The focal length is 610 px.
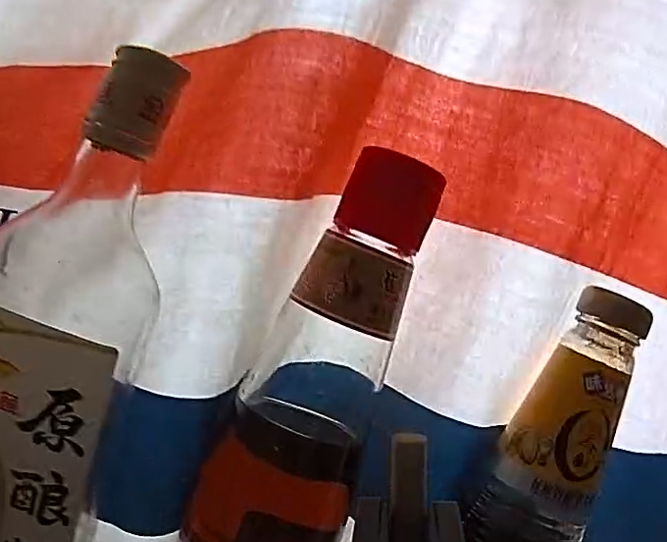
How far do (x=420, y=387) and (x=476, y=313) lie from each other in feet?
0.128

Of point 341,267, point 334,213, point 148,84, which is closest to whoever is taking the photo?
point 148,84

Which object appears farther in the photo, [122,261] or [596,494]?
[596,494]

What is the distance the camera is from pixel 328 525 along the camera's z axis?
21.2 centimetres

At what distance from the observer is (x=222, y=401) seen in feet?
0.738

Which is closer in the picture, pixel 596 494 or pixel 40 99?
pixel 596 494

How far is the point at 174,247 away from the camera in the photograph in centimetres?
21.8

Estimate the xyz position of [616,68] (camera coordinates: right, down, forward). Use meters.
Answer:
(0.115, -0.090, 0.225)

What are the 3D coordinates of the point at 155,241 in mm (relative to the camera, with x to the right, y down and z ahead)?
(-67, -12, 220)

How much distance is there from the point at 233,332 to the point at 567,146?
5.94 inches

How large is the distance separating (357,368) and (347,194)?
63 millimetres

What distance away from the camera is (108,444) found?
204 mm

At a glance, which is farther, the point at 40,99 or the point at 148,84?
the point at 40,99

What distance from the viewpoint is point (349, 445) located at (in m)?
0.214

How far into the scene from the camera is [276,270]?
8.79 inches

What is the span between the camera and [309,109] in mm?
216

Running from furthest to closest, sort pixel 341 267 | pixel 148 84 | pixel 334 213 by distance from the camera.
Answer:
pixel 334 213 → pixel 341 267 → pixel 148 84

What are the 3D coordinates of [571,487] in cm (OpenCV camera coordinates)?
(9.3, 8.3, 21.2)

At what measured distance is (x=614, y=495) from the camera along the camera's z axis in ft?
0.906

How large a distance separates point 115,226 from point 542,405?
0.175 m

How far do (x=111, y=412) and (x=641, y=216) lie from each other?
228 millimetres

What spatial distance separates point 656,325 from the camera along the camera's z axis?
0.254 meters

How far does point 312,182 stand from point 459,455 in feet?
0.416
